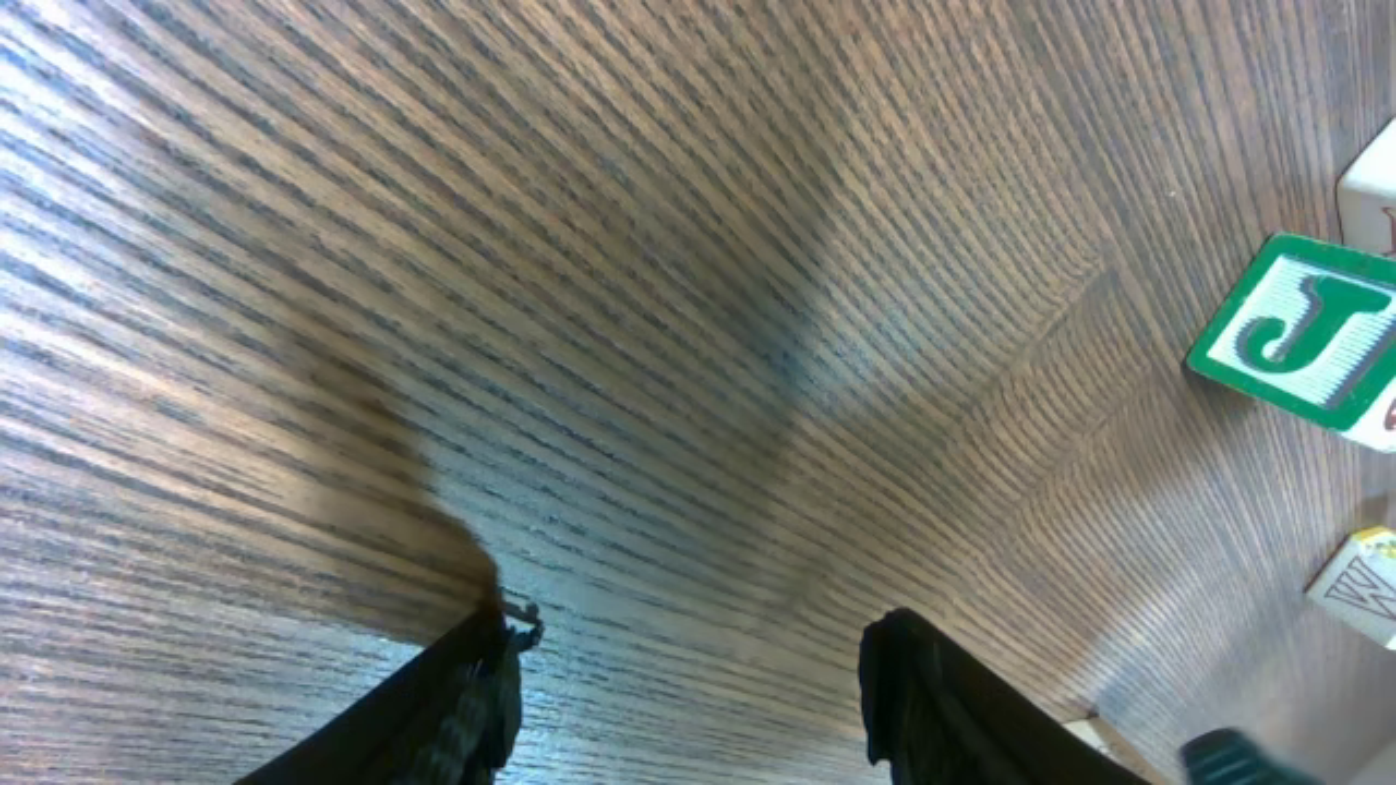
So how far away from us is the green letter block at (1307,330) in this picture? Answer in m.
0.128
